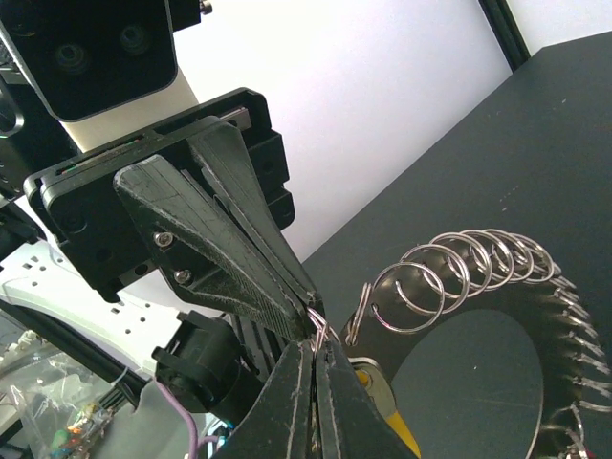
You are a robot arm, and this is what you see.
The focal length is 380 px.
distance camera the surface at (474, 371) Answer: around 32.2 cm
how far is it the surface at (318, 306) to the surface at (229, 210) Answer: around 4.3 cm
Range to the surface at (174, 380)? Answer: around 37.5 cm
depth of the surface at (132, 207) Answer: around 12.5 cm
